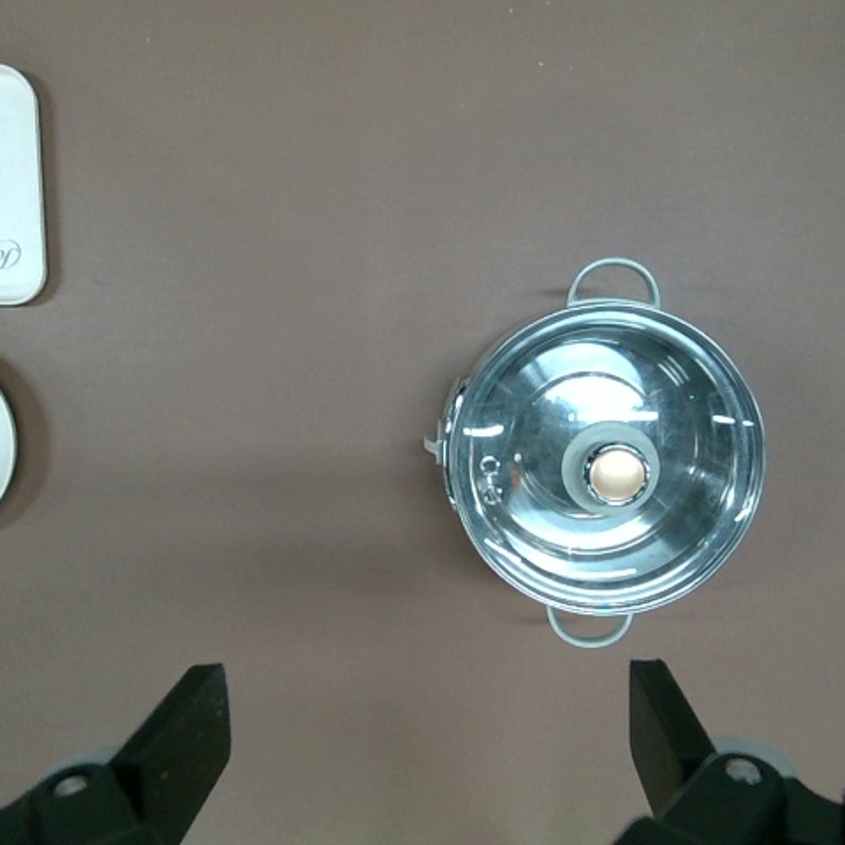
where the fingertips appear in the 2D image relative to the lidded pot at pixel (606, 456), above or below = below
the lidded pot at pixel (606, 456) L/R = right
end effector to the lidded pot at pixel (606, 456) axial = 30.8 centimeters
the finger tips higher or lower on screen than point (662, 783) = higher
